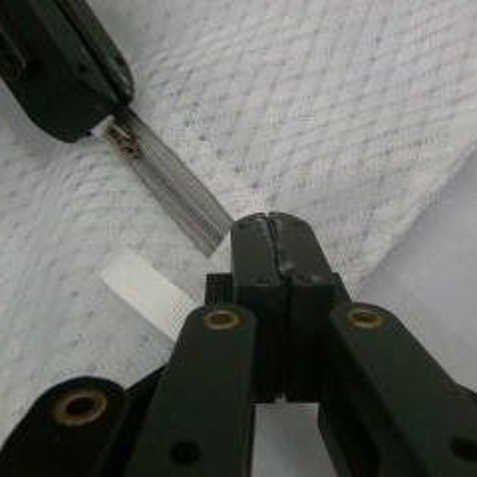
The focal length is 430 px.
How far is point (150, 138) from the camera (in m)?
0.136
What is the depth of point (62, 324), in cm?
11.2
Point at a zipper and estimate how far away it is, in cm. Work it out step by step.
Location: (179, 191)
Edge pixels: (153, 193), (184, 167)
Apparent size = sqrt((184 - 153)**2 + (193 - 167)**2) = 40 px
Real size ~ 1.2 cm
Distance from the camera = focal length * real size / apparent size = 430 * 1.2 / 40 = 12.9 cm
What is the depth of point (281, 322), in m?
0.075
